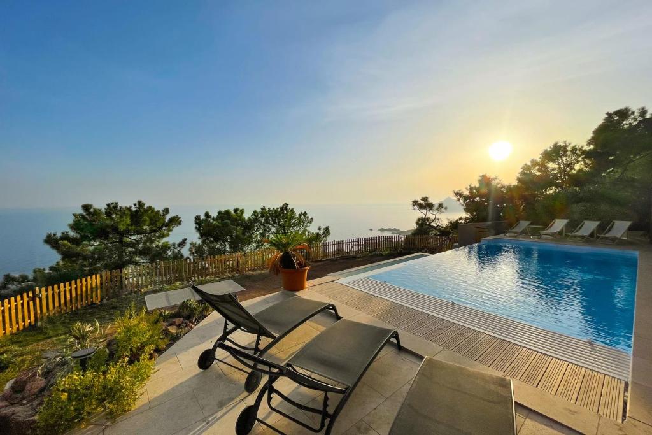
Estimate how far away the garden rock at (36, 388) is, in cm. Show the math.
Edges: (23, 391), (46, 381)
Physical size ≈ 25.6 cm
Apparent size = √((46 − 23)² + (391 − 381)²) = 25 px
Focal length ≈ 260 px
Distance from the camera = focal length × physical size ÷ apparent size = 260 × 25.6 ÷ 25 = 266.2 cm
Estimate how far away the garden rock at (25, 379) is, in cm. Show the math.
Edges: (34, 369), (13, 393)
Physical size ≈ 32.2 cm
Apparent size = √((34 − 13)² + (393 − 369)²) = 32 px
Distance from the camera = focal length × physical size ÷ apparent size = 260 × 32.2 ÷ 32 = 261.6 cm
